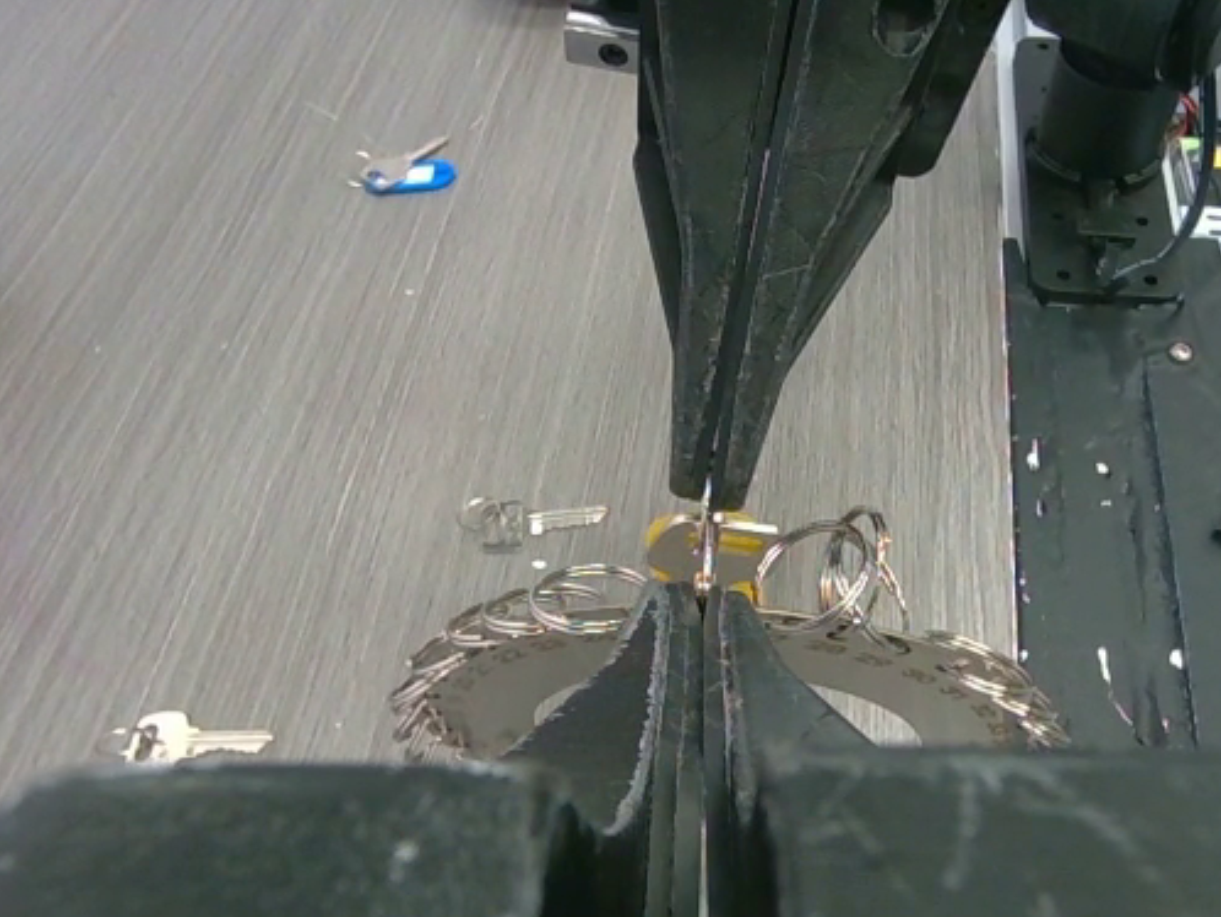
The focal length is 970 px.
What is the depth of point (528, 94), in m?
0.554
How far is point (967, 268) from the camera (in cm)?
46.7
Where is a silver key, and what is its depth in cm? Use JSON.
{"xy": [165, 739], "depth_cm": 35.4}
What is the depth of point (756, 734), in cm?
8.7
